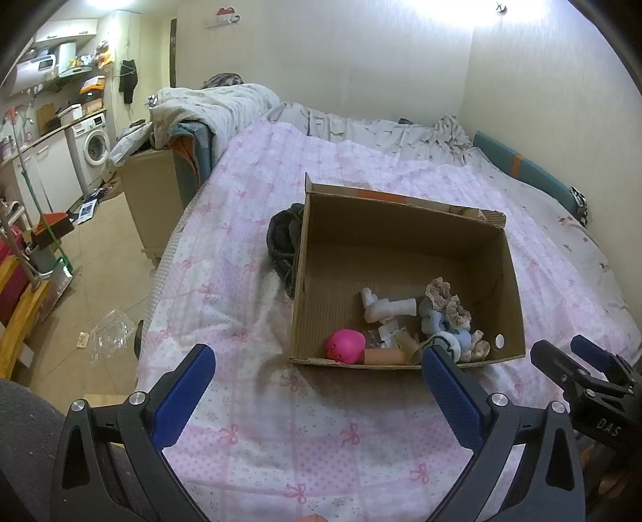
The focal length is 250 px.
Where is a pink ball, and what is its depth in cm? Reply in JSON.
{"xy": [346, 345], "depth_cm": 26.3}
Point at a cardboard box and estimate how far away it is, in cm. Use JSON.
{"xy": [391, 243], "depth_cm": 34.3}
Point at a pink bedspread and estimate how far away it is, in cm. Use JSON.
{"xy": [277, 441], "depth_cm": 20.1}
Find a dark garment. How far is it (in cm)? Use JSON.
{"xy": [284, 231], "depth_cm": 37.6}
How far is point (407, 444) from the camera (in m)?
0.207
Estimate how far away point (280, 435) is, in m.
0.206
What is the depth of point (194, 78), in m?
1.093
